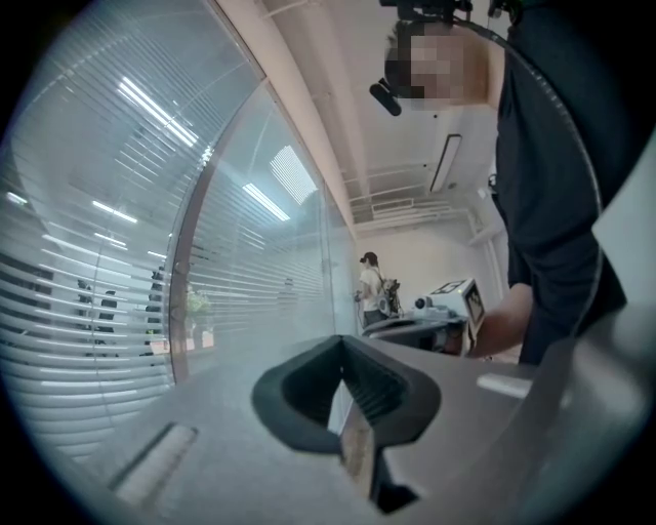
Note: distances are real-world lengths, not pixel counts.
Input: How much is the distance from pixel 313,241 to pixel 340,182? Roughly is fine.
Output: approx 2.18 meters
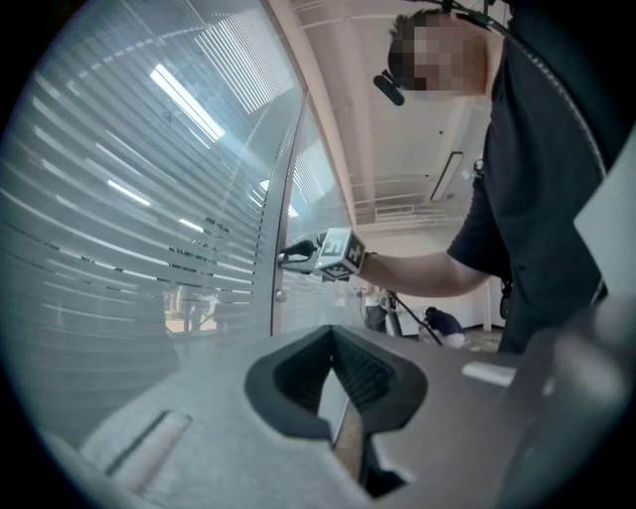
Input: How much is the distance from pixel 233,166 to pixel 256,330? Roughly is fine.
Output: approx 0.37 meters
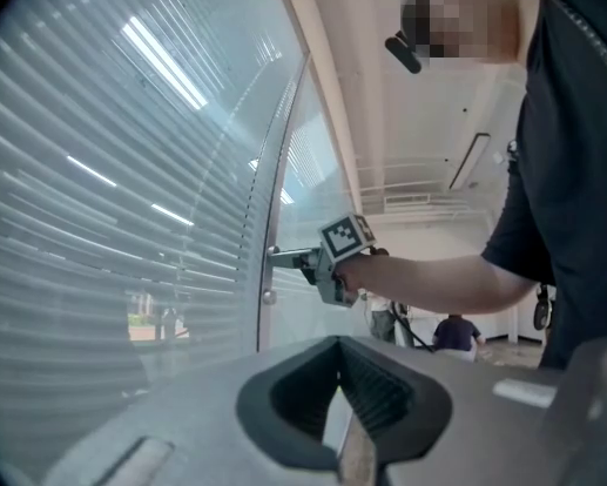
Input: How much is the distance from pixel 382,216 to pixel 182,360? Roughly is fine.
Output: approx 3.96 meters
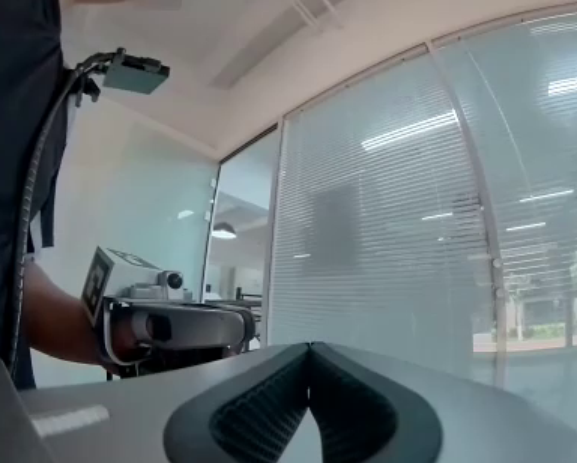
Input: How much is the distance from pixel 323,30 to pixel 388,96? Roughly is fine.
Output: approx 1.25 meters
